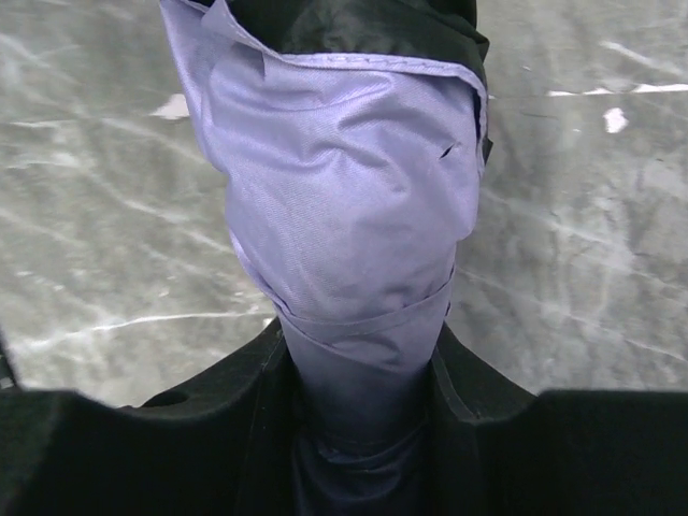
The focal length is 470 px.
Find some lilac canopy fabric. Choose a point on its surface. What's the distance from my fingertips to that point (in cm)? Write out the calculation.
Where the fingertips would meet: pixel (365, 314), depth ~ 14.9 cm
Lilac canopy fabric: pixel (339, 134), depth ~ 8.3 cm
Ahead = object depth - fingertip depth = 8.3 - 14.9 = -6.6 cm
Right of the fingertips ~ -0.2 cm
Down from the fingertips ~ -4.0 cm
Total distance = sqrt(ahead**2 + right**2 + down**2) = sqrt((-6.6)**2 + (-0.2)**2 + (-4.0)**2) = 7.7 cm
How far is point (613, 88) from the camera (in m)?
0.138
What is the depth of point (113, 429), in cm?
4.3
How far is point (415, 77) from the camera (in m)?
0.083
